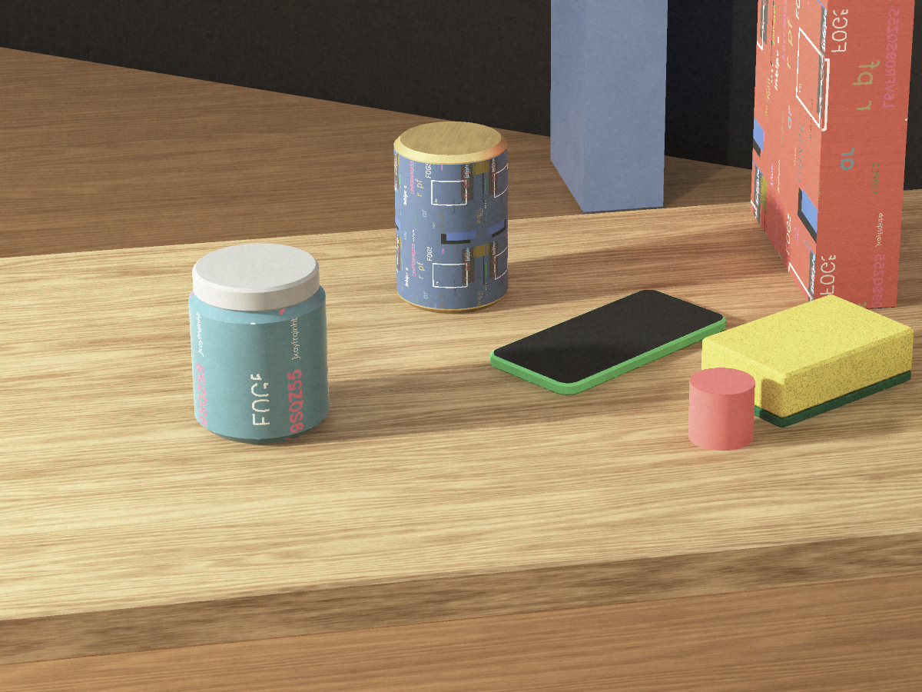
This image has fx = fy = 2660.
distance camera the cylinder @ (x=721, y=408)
about 1.54 meters
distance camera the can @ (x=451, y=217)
about 1.71 meters
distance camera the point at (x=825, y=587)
about 2.98 meters
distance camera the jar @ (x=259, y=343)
about 1.53 meters
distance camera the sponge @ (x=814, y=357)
about 1.59 meters
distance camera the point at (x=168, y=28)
about 4.66 meters
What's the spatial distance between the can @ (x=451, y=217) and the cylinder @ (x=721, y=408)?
about 0.26 meters
